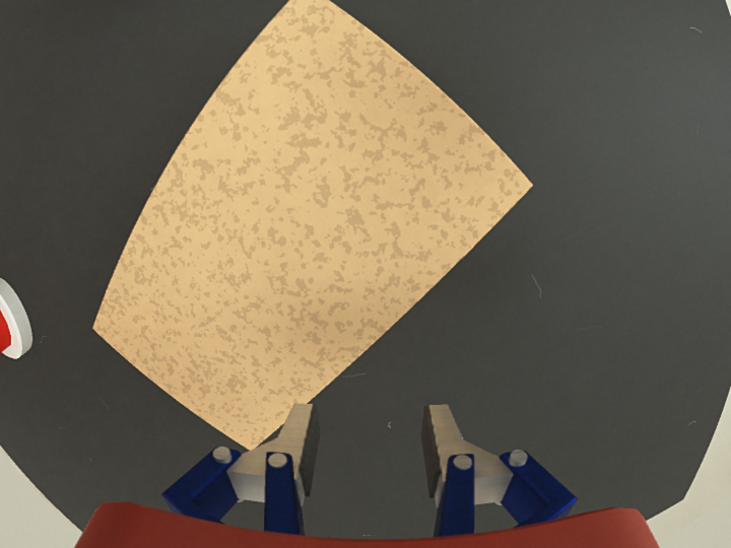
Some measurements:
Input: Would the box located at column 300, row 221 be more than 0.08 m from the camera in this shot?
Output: yes
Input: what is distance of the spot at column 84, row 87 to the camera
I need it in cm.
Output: 17.5
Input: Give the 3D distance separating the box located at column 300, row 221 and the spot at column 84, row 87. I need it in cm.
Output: 20.7
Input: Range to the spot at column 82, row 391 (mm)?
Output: 277
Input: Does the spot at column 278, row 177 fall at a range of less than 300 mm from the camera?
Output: yes
